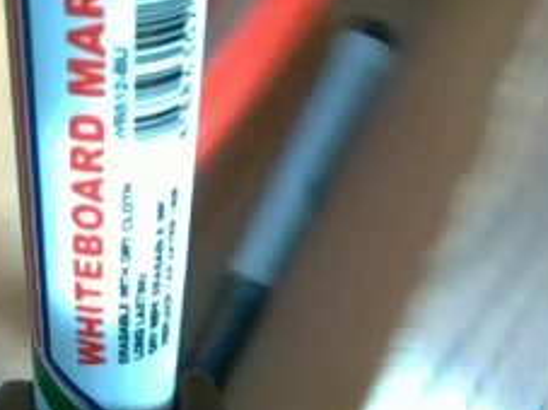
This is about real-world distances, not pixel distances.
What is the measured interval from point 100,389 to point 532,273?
0.887 feet

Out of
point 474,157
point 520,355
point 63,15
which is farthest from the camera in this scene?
point 520,355

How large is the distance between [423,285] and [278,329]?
0.067 metres

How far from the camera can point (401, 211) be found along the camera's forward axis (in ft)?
0.757

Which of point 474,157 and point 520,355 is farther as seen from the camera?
point 520,355

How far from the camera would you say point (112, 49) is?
0.179ft

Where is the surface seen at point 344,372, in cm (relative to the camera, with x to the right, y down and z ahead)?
(1.6, 4.2, 21.1)

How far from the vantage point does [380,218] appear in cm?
23.9

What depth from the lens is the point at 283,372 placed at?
0.240 metres

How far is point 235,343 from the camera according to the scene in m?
0.271

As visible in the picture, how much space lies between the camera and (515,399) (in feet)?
1.033

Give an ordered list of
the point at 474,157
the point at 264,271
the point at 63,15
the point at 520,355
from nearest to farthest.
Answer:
the point at 63,15, the point at 474,157, the point at 264,271, the point at 520,355

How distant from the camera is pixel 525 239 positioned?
318 millimetres

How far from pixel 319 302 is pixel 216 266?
0.155ft

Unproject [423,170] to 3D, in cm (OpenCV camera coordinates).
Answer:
(3.9, -1.0, 23.1)

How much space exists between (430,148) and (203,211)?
8.1 cm

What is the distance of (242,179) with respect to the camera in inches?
11.06

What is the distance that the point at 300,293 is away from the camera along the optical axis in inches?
10.14

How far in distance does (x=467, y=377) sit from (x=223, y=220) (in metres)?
0.106

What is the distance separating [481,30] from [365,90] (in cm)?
5.0

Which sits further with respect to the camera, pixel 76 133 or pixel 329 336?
pixel 329 336

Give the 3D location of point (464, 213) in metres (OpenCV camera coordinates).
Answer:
(0.044, 0.002, 0.207)

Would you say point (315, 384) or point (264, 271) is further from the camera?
point (264, 271)
